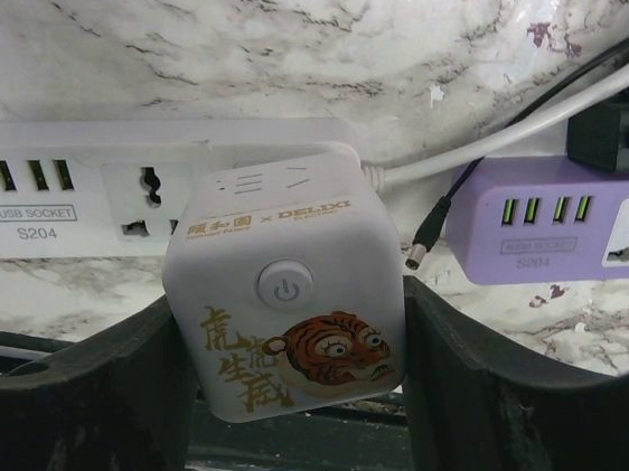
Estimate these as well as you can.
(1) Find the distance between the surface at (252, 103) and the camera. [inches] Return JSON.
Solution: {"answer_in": 7.2}
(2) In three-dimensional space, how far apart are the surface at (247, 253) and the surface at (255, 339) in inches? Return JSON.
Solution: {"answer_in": 0.9}
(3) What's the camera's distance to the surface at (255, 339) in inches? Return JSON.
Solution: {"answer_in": 4.4}
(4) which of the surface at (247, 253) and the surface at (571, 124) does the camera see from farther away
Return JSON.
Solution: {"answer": "surface at (571, 124)"}
